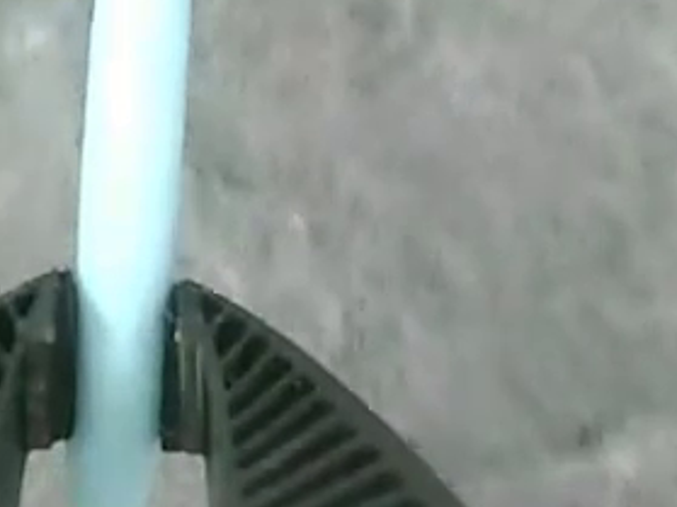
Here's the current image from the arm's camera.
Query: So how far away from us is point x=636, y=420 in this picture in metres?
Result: 0.293 m
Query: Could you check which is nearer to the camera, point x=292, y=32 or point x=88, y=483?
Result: point x=88, y=483
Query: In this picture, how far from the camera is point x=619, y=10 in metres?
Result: 0.285 m
